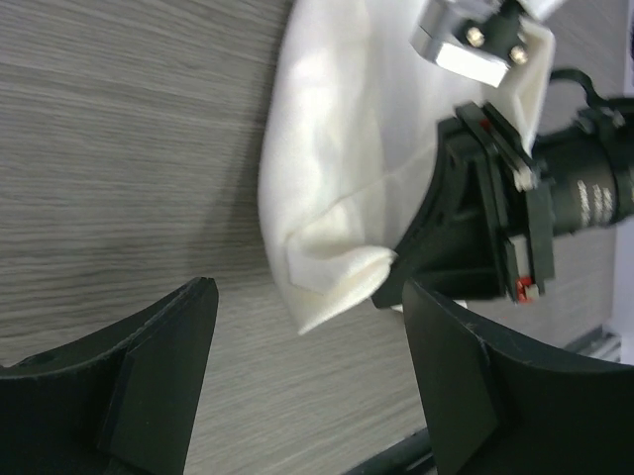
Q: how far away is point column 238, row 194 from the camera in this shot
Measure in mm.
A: 203
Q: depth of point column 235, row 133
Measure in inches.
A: 7.9
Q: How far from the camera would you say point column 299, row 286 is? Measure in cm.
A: 21.0
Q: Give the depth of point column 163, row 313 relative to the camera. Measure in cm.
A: 10.4
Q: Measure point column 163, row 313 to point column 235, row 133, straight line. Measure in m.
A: 0.122
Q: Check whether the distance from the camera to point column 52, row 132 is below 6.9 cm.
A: No.
